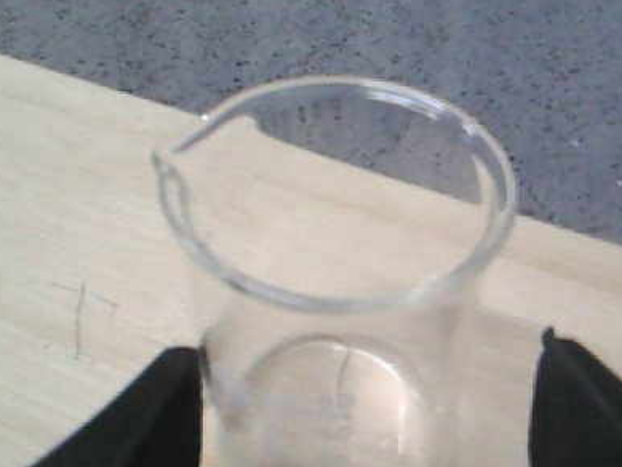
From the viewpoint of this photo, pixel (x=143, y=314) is 16.8 cm away.
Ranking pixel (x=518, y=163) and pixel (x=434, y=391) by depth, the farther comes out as pixel (x=518, y=163).
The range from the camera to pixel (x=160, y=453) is 9.4 cm.
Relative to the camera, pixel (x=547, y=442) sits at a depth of 11.1 cm.
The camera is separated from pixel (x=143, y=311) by 16.9 cm.
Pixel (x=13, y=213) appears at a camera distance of 19.1 cm.
